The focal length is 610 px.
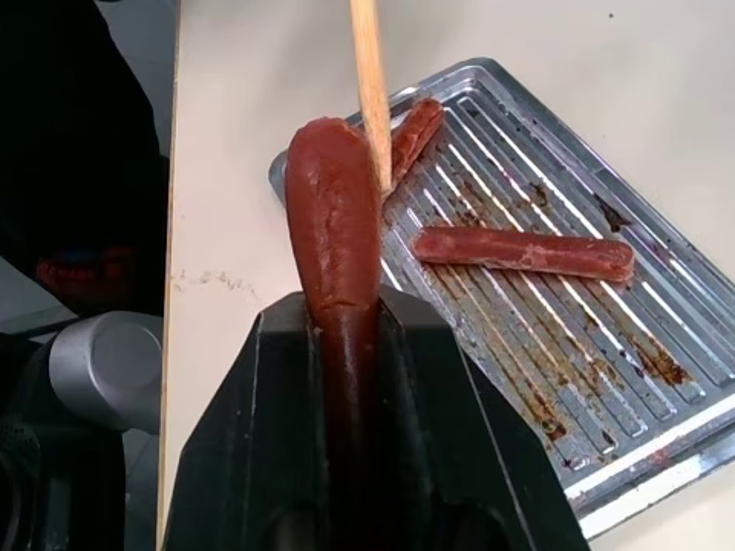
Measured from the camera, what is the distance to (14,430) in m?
0.367

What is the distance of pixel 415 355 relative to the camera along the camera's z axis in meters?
0.072

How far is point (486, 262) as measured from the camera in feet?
0.874

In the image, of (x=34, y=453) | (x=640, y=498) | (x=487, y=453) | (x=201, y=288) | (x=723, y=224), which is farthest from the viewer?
(x=34, y=453)

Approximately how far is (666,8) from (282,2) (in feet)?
0.740

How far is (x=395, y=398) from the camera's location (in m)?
0.071

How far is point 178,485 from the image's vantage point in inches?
2.40

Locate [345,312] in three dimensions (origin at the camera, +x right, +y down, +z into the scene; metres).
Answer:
(-0.003, 0.005, 0.082)

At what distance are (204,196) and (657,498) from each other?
254 mm

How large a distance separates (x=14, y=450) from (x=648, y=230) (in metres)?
0.369

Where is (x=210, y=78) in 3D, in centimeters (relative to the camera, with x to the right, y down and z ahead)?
(-10.0, -12.6, 37.4)

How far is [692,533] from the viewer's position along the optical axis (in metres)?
0.223

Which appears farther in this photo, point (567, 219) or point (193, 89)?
point (193, 89)

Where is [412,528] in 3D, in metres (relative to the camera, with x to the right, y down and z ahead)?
(0.005, 0.026, 0.063)

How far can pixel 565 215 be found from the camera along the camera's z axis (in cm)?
27.7

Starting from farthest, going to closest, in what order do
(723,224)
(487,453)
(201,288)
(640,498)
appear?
(201,288), (723,224), (640,498), (487,453)

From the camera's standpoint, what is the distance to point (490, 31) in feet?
1.109

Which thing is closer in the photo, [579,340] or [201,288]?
[579,340]

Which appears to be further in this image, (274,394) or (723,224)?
(723,224)

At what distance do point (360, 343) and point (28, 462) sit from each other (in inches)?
14.02

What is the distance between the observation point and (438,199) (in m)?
0.295

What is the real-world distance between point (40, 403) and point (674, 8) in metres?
0.459
